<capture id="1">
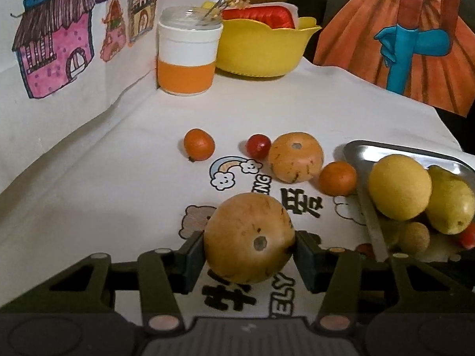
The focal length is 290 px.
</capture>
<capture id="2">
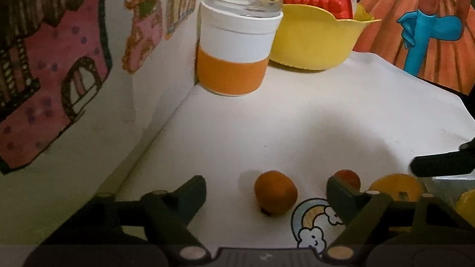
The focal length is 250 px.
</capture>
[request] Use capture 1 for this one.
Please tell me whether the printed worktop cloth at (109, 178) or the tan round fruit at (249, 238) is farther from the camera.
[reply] the printed worktop cloth
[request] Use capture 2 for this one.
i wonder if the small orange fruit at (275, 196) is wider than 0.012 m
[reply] yes
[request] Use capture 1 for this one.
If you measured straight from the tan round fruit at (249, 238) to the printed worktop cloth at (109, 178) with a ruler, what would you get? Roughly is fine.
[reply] about 0.15 m
